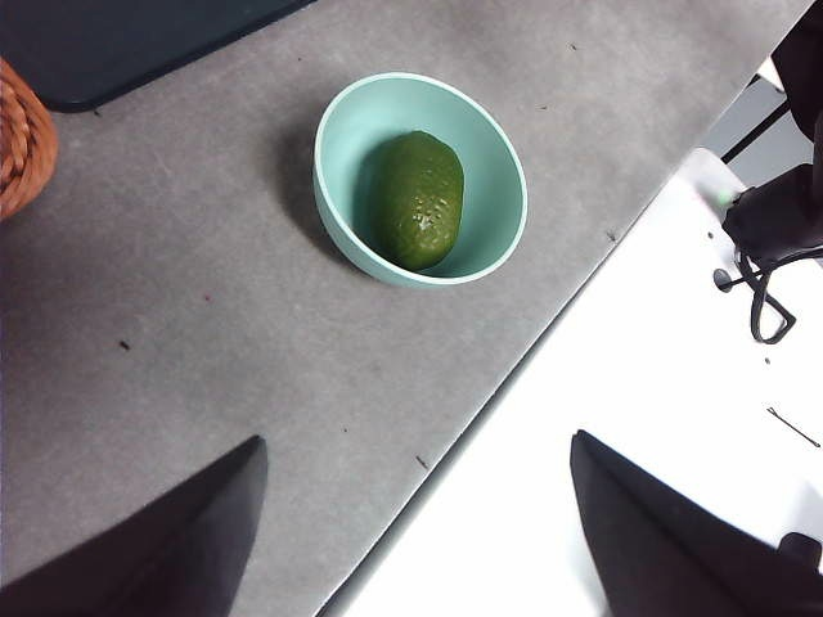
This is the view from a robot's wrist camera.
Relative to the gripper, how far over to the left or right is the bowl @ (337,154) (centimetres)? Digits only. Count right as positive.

-4.8

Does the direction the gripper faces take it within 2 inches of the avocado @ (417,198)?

yep

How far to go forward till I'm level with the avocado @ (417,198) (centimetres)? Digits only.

20.0

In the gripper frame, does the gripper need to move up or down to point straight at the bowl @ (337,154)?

up

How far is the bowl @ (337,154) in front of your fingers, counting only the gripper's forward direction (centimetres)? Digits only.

23.1

